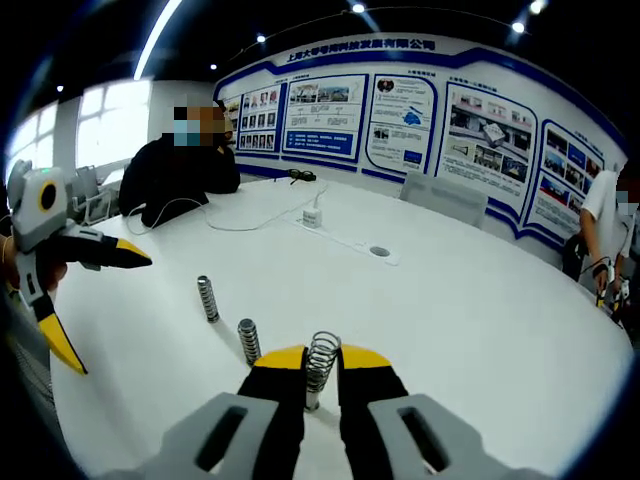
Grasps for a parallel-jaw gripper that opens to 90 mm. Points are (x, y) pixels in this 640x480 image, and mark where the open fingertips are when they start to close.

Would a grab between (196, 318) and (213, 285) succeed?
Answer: Yes

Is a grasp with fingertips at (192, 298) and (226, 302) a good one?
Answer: Yes

